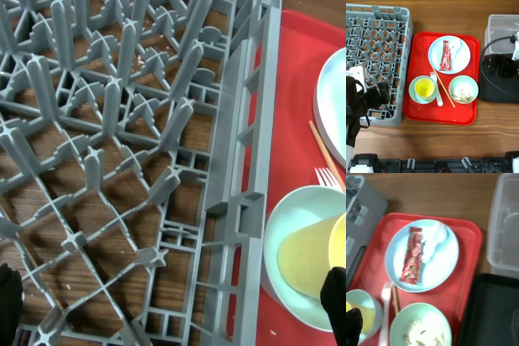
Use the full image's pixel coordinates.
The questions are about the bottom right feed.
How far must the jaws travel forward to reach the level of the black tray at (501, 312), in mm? 157
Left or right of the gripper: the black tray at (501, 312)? right
